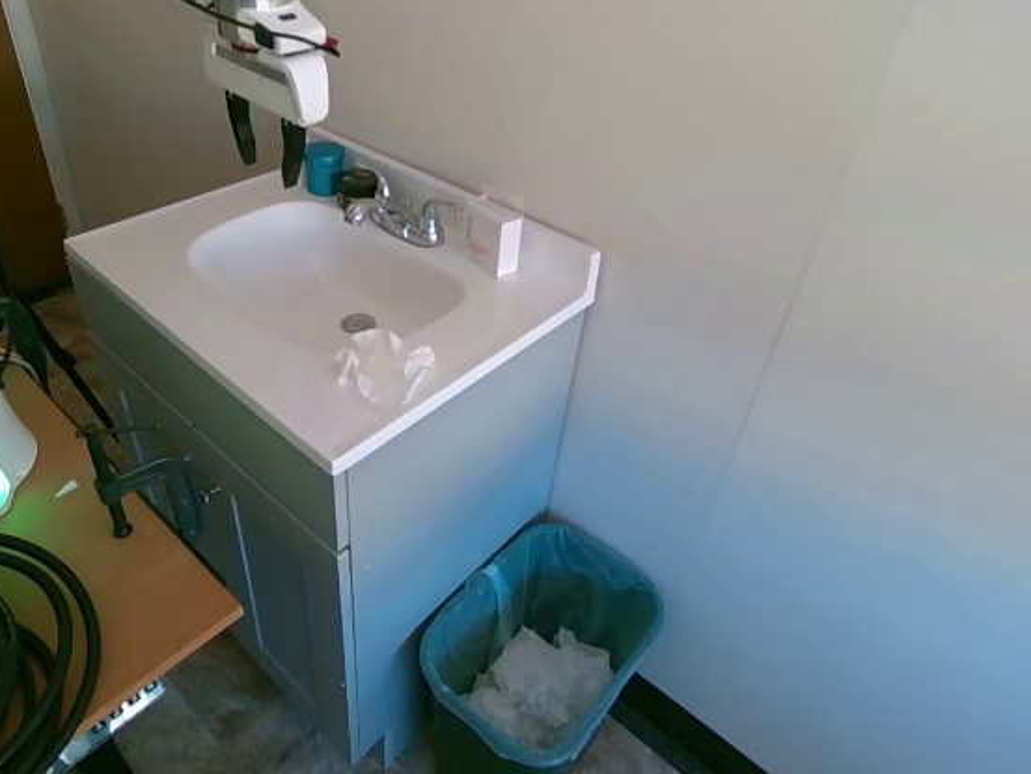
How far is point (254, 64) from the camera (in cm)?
83.3
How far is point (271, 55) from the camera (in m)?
0.784
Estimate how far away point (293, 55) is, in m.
0.778
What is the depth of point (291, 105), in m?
0.811
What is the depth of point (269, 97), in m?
0.834
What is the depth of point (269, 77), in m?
0.819
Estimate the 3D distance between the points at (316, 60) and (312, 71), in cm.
1.4
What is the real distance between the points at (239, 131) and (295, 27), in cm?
19.2
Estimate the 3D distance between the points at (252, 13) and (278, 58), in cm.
5.1
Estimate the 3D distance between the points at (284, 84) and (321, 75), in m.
0.043
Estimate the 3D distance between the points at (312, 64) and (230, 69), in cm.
13.7
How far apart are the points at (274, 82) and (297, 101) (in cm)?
4.4
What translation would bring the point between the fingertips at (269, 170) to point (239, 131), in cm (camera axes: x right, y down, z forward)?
-3.6, -4.8, -0.9
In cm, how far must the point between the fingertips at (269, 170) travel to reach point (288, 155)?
7.0
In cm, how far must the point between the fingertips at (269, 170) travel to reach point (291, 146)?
7.8
